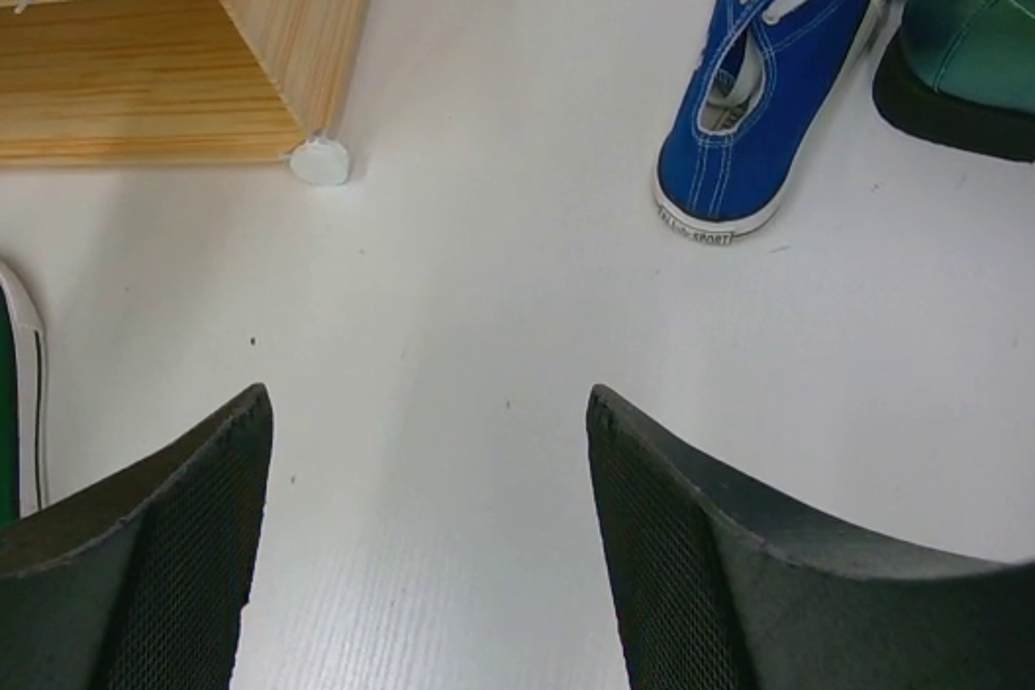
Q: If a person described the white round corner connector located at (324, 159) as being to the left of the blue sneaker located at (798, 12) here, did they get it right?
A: Yes
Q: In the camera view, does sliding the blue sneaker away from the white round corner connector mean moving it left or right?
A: Right
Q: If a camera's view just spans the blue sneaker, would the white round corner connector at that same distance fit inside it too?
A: Yes
